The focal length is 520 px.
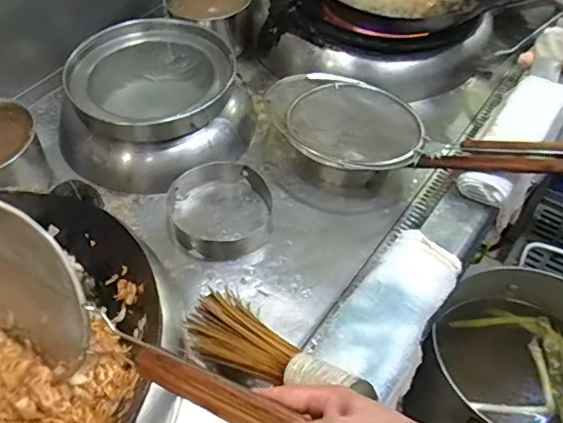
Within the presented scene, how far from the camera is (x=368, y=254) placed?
2.834ft

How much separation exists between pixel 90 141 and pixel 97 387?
51.4 cm

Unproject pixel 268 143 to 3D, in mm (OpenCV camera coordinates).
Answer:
(-29, -135, 1034)

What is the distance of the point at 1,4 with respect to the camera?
110.9 centimetres

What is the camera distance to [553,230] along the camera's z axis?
1.828 meters

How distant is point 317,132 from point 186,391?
657mm

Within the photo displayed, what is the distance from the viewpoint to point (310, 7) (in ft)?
3.706

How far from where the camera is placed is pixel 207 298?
72.3cm

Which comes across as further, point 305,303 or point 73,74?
point 73,74

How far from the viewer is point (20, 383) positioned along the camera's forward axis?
1.705 feet

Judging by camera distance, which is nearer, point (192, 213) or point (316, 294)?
point (316, 294)

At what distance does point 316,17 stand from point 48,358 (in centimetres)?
88.7

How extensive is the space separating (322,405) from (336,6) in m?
0.903

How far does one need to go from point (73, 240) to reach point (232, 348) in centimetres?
27.3

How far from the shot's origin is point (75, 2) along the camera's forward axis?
1.181m

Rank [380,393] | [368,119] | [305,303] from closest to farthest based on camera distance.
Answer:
[380,393] → [305,303] → [368,119]

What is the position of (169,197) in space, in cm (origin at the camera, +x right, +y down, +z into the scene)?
(-20.5, -2.5, 92.2)

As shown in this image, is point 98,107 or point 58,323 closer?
point 58,323

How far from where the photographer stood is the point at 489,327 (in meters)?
1.024

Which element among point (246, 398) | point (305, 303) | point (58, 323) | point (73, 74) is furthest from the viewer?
point (73, 74)

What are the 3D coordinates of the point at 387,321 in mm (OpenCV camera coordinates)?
(129, 136, 658)

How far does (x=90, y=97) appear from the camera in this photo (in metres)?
0.931

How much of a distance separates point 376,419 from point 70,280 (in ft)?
1.007
